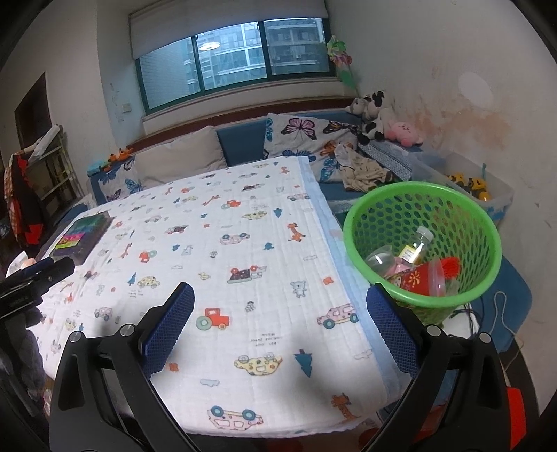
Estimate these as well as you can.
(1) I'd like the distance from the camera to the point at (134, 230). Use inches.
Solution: 17.8 inches.
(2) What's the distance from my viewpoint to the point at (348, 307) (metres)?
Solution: 0.230 metres.
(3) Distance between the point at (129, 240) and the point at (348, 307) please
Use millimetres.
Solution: 488 millimetres.
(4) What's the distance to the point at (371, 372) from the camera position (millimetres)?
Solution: 162 millimetres.
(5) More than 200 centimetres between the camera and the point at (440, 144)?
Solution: No.
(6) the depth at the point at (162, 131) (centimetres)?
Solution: 145.7 centimetres.
